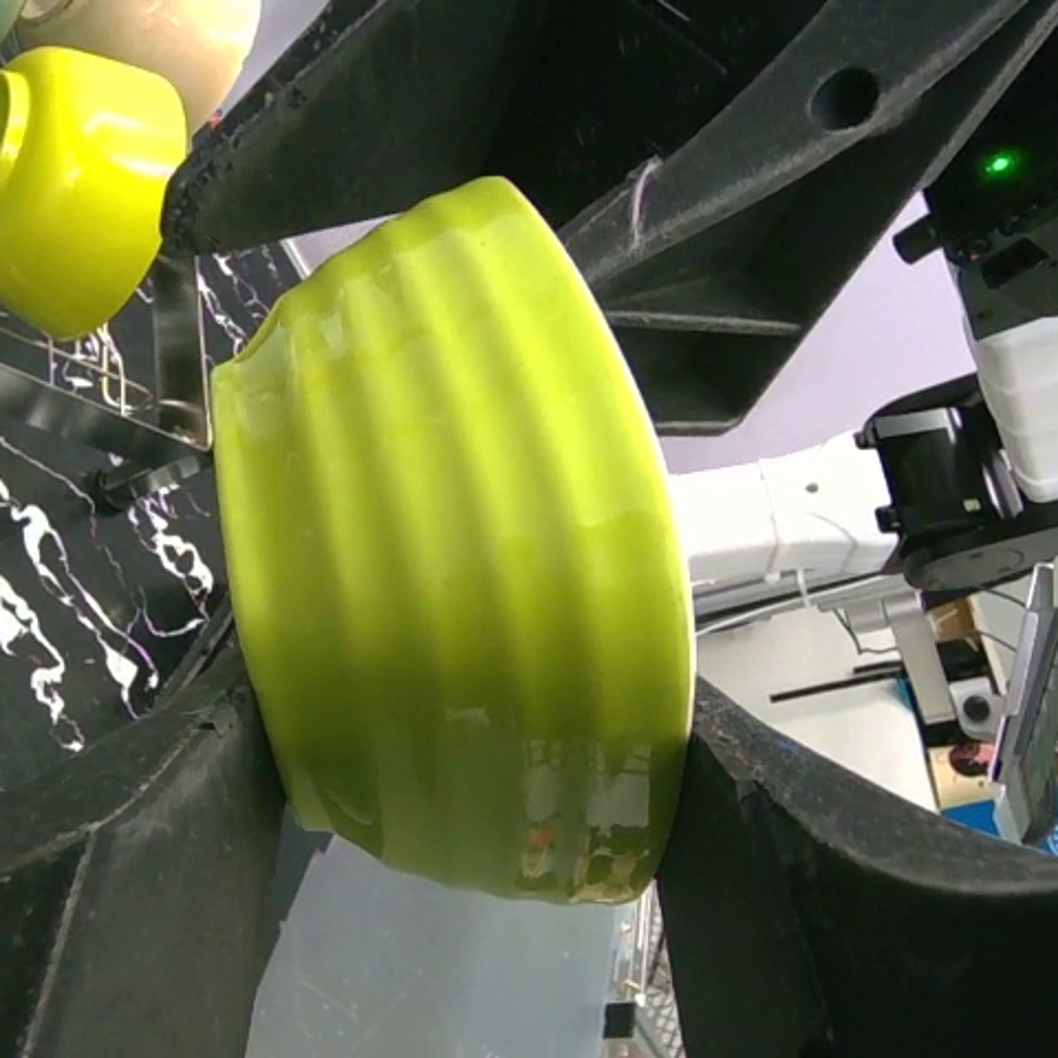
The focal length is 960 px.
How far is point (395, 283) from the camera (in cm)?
11.9
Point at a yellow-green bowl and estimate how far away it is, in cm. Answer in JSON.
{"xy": [459, 583], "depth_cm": 10.4}
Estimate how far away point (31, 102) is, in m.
0.333
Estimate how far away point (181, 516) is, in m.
0.511
